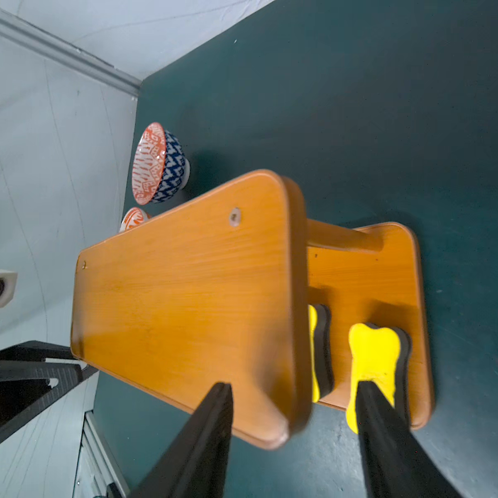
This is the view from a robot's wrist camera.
[INFO] L/R of the patterned bowl at (x=168, y=177) w.r.t. gripper: left
[INFO] jaw tips to the patterned bowl at (x=168, y=177) forward along the tool axis: 336 millimetres
